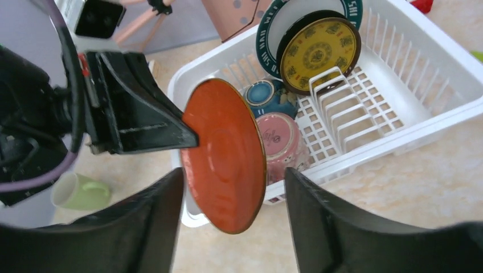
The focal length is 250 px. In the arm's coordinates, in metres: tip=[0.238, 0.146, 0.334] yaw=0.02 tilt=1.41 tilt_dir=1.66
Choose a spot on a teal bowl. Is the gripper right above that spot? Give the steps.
Teal bowl: at (267, 96)
Going straight down, the gripper lands at: (247, 182)
Gap right in the image ~ -0.039 m, after correcting for the viewing angle (in raw pixels, the point is right of the landing spot)
Gap up in the image ~ 0.244 m
Image right, in the arm's axes = (cos(yaw), sin(yaw)) = (cos(0.02), sin(0.02)) = (1.000, 0.020)
Image up, in the arm's axes = (-sin(yaw), cos(yaw)) = (-0.020, 1.000)
Move = gap right * image right + gap up * image up = -0.039 * (1.000, 0.020) + 0.244 * (-0.020, 1.000) = (-0.044, 0.243) m
Goal = tip + move = (0.238, 0.146) + (-0.044, 0.243) = (0.194, 0.389) m
Distance to move = sqrt((-0.044)**2 + 0.243**2) = 0.247 m
Lined up (within 0.02 m)? 0.247 >= 0.02, so no
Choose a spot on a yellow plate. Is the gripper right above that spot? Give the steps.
Yellow plate: at (320, 53)
Going straight down, the gripper lands at: (247, 182)
Gap right in the image ~ 0.070 m
Gap up in the image ~ 0.303 m
Image right, in the arm's axes = (cos(yaw), sin(yaw)) = (cos(0.02), sin(0.02)) = (1.000, 0.020)
Image up, in the arm's axes = (-sin(yaw), cos(yaw)) = (-0.020, 1.000)
Move = gap right * image right + gap up * image up = 0.070 * (1.000, 0.020) + 0.303 * (-0.020, 1.000) = (0.064, 0.304) m
Goal = tip + move = (0.238, 0.146) + (0.064, 0.304) = (0.302, 0.450) m
Distance to move = sqrt(0.064**2 + 0.304**2) = 0.311 m
Lined up (within 0.02 m)? 0.311 >= 0.02, so no
